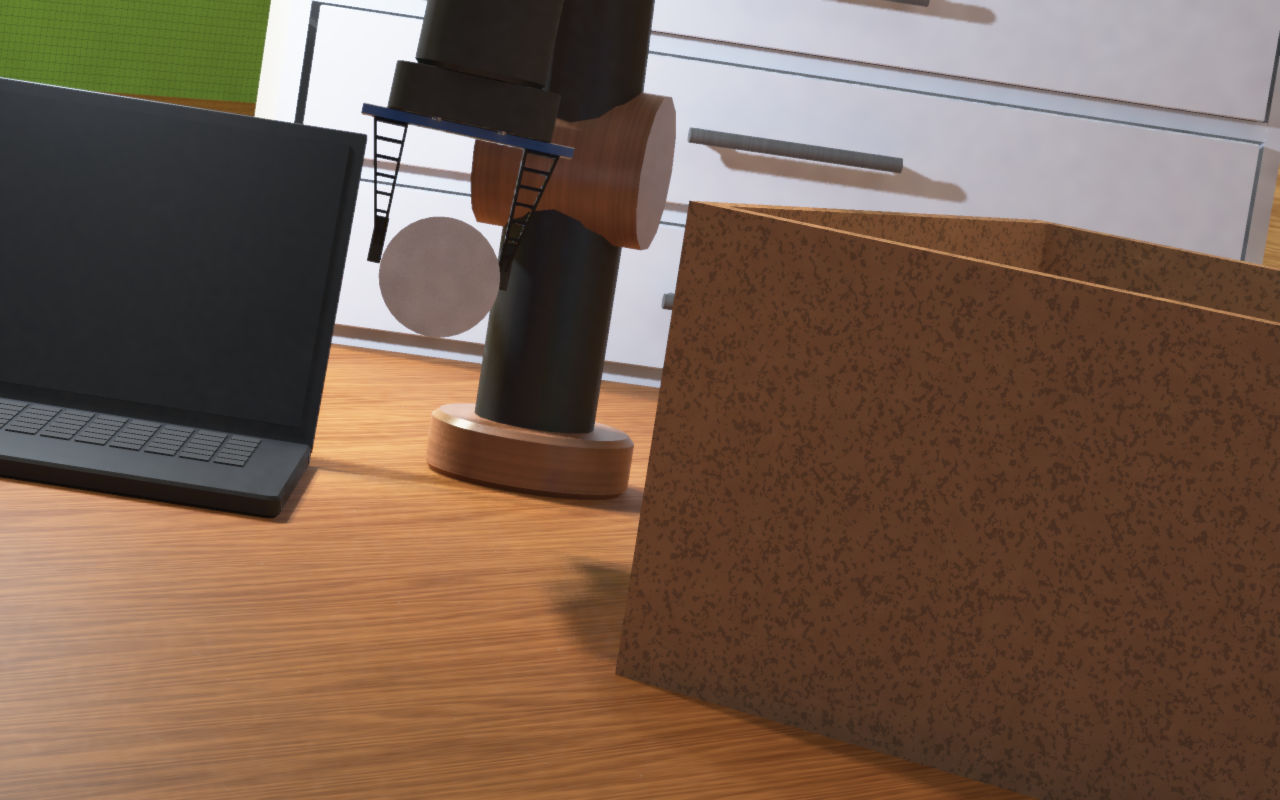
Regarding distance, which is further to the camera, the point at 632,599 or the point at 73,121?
the point at 73,121

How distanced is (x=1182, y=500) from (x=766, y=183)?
1322mm

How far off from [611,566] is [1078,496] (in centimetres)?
50.1

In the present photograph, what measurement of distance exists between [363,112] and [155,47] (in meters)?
3.090

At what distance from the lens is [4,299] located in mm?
2556

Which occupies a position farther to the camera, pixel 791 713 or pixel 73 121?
pixel 73 121

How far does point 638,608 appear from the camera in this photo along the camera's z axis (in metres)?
2.034

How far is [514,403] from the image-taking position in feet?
8.464

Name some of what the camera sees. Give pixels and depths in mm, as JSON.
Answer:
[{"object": "bottle", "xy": [439, 276], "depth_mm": 2204}]

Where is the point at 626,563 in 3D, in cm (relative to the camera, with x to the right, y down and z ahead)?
(-0.7, 8.7, 236.8)

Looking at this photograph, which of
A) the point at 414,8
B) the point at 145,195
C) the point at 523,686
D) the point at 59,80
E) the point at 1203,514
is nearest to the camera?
the point at 1203,514

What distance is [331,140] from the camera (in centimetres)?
260.3

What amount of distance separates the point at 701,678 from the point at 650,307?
1.167 meters

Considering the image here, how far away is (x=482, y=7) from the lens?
2.282 metres

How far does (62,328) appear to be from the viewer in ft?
8.373

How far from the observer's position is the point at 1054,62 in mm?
3181

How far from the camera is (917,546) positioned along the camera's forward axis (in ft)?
6.373

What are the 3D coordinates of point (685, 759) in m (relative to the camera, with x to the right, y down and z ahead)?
(0.019, 0.151, 1.872)
